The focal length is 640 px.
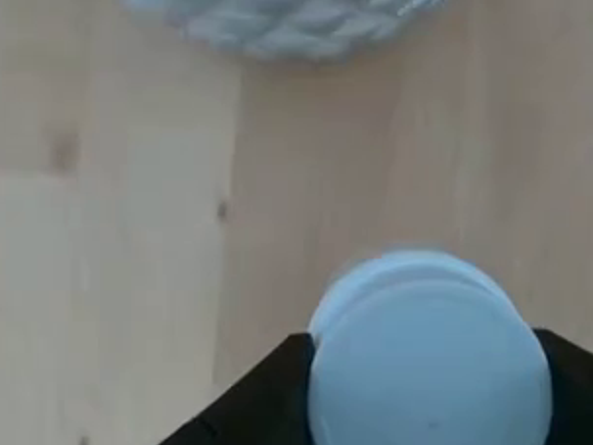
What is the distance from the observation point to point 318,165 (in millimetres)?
192

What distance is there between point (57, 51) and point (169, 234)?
6.5cm

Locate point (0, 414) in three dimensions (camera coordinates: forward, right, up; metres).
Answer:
(0.201, -0.090, -0.059)

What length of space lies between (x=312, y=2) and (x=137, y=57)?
8.0 cm

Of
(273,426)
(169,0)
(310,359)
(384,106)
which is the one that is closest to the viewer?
(273,426)

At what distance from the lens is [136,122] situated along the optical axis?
199 mm

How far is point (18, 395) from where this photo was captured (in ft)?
0.658

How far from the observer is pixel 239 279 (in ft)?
0.639

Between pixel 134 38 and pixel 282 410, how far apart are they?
0.500 feet

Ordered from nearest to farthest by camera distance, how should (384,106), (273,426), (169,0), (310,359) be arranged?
(273,426), (310,359), (169,0), (384,106)

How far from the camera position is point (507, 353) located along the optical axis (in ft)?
0.281

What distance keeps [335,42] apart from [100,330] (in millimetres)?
111

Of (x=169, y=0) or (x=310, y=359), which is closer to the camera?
(x=310, y=359)

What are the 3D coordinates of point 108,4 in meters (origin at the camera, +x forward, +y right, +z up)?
(0.199, -0.056, 0.066)

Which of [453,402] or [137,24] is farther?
[137,24]

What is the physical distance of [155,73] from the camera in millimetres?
198

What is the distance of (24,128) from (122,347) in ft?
0.240

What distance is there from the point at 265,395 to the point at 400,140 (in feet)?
0.409

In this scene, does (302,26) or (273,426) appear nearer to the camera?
(273,426)

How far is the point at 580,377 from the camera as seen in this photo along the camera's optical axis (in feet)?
0.265

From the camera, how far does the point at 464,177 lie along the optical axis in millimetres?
189

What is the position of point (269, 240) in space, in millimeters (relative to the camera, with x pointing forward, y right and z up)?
(194, -8, -5)

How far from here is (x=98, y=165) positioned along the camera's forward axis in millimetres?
199
